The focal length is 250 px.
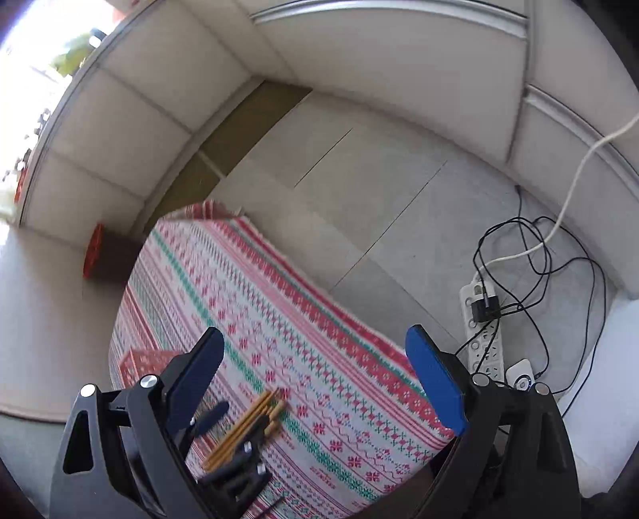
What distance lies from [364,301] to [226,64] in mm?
1085

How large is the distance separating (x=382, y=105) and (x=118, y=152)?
1.021 metres

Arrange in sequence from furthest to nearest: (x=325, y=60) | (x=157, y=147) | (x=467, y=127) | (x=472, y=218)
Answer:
(x=157, y=147) → (x=325, y=60) → (x=472, y=218) → (x=467, y=127)

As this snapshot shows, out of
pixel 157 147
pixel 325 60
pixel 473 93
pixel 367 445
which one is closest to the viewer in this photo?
pixel 367 445

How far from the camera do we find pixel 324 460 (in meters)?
0.207

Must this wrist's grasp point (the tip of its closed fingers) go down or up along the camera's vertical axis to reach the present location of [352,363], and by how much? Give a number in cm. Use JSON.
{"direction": "down", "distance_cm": 6.3}

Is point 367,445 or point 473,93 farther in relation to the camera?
point 473,93

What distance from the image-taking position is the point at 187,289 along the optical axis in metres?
0.367

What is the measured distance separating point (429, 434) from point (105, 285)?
1.261m

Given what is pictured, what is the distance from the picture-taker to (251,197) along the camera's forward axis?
72.3 cm

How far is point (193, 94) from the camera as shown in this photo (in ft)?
2.524

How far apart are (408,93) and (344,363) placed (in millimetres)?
519

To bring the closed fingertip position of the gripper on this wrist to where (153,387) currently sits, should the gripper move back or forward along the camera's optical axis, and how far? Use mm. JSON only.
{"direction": "back", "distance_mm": 70}

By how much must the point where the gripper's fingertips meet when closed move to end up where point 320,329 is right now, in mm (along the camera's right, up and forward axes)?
(4, -33, 126)

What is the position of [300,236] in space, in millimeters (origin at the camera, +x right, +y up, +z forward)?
(-35, 66, 604)

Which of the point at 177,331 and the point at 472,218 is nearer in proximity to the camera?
the point at 177,331

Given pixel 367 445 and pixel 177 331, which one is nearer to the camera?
pixel 367 445

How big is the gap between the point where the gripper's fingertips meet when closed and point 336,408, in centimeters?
14.6

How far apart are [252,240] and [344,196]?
1.002 ft

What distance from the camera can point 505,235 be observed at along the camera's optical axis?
1.262 ft

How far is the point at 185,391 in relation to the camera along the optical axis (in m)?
0.069

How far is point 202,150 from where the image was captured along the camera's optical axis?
3.183 ft

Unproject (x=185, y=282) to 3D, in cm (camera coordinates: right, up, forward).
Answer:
(-22.0, -3.2, 37.6)

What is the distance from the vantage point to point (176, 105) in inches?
29.73

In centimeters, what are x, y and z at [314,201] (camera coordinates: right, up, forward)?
(-0.2, 15.7, 61.4)

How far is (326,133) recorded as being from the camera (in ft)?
2.175

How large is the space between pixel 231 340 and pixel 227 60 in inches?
43.25
